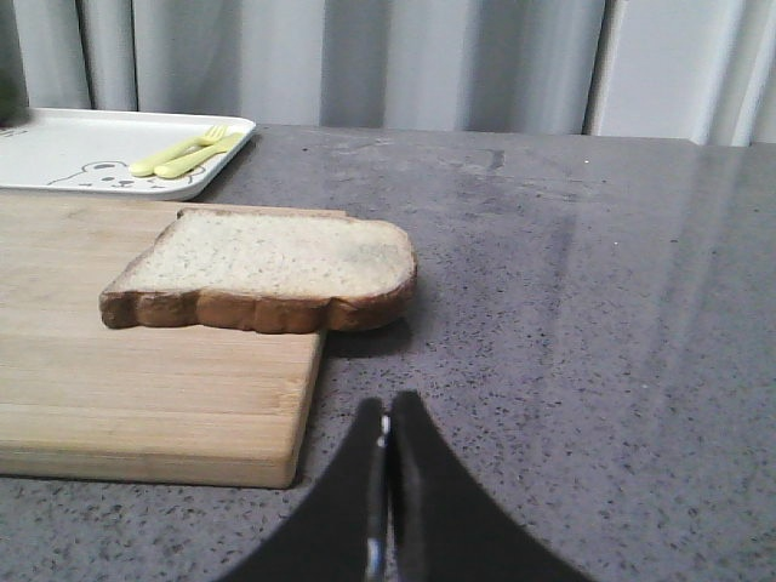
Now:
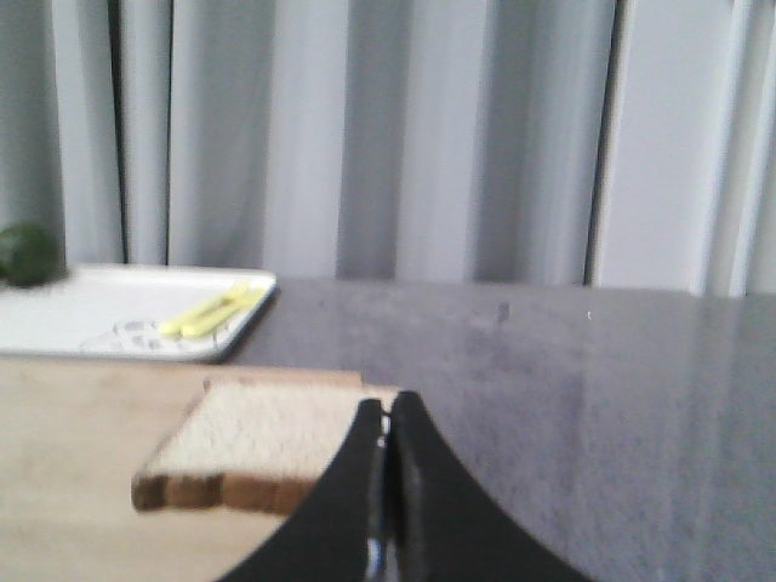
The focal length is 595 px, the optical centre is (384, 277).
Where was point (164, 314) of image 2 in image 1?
[135, 155]
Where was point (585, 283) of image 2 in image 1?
[582, 133]
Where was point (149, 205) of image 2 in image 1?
[113, 41]
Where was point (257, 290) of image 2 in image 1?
[235, 135]
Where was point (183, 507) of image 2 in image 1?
[156, 322]
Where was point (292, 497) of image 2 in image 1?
[273, 314]
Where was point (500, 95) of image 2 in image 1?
out of view
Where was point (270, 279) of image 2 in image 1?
[249, 126]
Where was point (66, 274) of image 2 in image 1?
[27, 119]
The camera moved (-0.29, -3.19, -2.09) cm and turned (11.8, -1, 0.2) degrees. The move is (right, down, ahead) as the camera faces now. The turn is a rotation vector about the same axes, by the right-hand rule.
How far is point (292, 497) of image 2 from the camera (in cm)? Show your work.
Same point in image 1: (273, 314)
Lens distortion: small
Corrected for the turn = (273, 314) rotated by (-11.8, 1, -0.2) degrees = (280, 440)
Disparity in y = 440 - 497 = -57 px
Pixels from centre = 440 - 277 = 163 px
Depth = (focal length * move down - pixels from centre * move ahead) / disparity = (595 * (-3.19) - 163 * (-2.09)) / (-57) = (-1898.05 - (-340.67)) / (-57) = -1557.38 / (-57) = 27.3 cm
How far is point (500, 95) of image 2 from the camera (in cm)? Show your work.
Same point in image 1: out of view, so can't triangulate
Estimated depth ~ 75.3 cm
